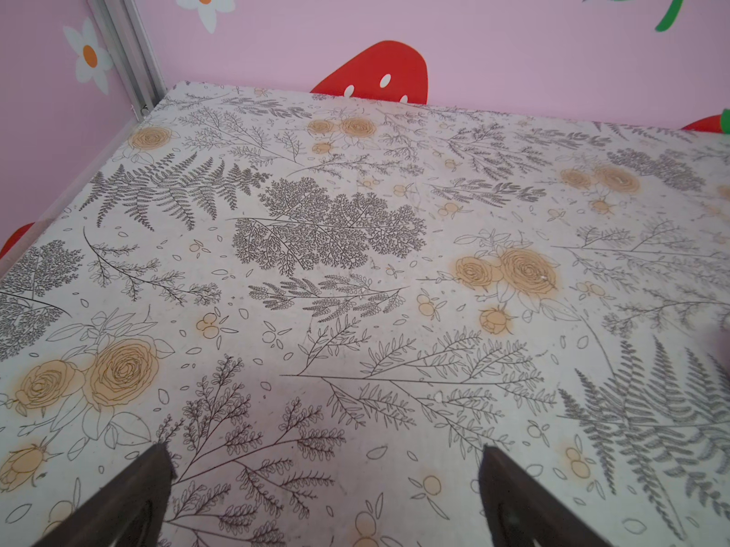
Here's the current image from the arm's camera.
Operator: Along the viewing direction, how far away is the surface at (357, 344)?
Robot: 190 millimetres
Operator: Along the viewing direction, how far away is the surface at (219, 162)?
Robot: 285 millimetres
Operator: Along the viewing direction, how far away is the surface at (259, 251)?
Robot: 226 millimetres
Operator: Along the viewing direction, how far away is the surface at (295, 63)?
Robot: 370 millimetres
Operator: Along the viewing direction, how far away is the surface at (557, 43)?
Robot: 362 millimetres
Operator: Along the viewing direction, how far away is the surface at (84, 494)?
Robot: 129 millimetres
